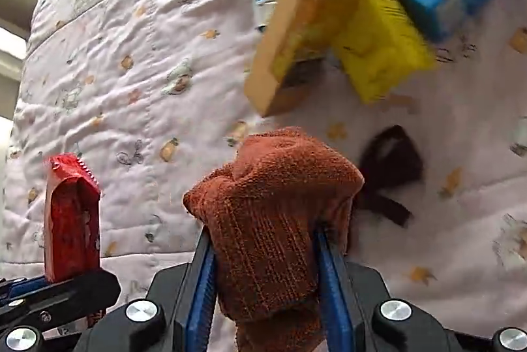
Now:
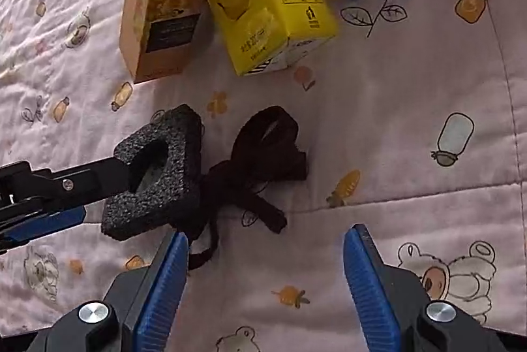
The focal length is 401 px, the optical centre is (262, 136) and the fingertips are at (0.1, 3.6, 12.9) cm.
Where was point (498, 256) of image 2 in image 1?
out of view
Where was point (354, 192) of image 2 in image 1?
[458, 185]
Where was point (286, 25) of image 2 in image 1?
[410, 61]
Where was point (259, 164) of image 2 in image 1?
[380, 174]
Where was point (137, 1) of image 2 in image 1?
[279, 46]
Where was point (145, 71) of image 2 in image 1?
[274, 107]
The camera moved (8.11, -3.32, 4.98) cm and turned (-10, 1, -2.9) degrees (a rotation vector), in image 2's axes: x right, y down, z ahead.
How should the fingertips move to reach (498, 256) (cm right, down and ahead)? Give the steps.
In image 1: out of view, so can't triangulate
Depth ≈ 16.6 cm
Right of the camera ≈ 11.6 cm
Down from the camera ≈ 5.9 cm
Offset = (right, down, depth) - fingertips = (11.6, 5.9, 16.6) - (0.1, 3.6, 12.9) = (11.5, 2.3, 3.7) cm
If I closed now, would that point be between the fingertips? no
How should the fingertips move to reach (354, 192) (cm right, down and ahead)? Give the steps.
In image 1: (458, 185)
Lens distortion: too large to triangulate
Depth ≈ 20.4 cm
Right of the camera = (x - centre x) * depth / focal length = (354 - 262) * 20.4 / 401 = 4.7 cm
Down from the camera = (y - centre y) * depth / focal length = (192 - 136) * 20.4 / 401 = 2.8 cm
Offset = (right, down, depth) - fingertips = (4.7, 2.8, 20.4) - (0.1, 3.6, 12.9) = (4.6, -0.8, 7.5) cm
If I closed now, would that point be between the fingertips? no
